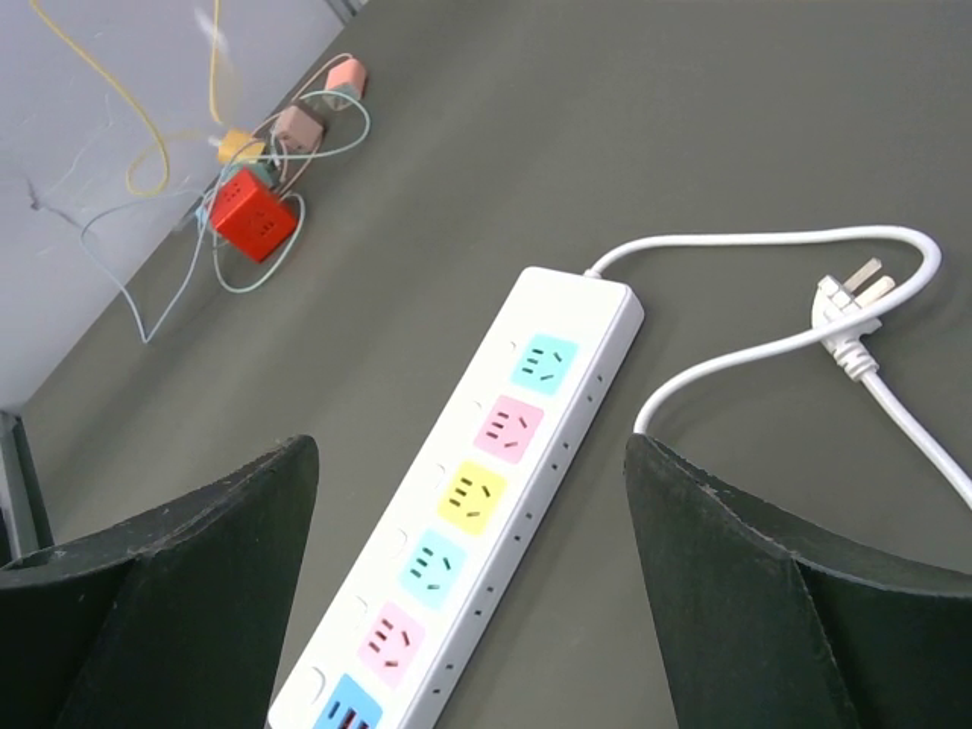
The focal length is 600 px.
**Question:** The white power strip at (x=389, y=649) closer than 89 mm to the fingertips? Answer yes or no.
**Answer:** no

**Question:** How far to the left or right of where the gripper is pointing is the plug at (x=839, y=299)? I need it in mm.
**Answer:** 168 mm to the right

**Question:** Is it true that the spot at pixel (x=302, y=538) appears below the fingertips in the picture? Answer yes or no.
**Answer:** yes

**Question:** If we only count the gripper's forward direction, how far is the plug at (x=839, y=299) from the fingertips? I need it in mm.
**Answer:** 119 mm

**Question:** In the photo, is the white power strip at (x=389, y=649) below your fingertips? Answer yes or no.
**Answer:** yes

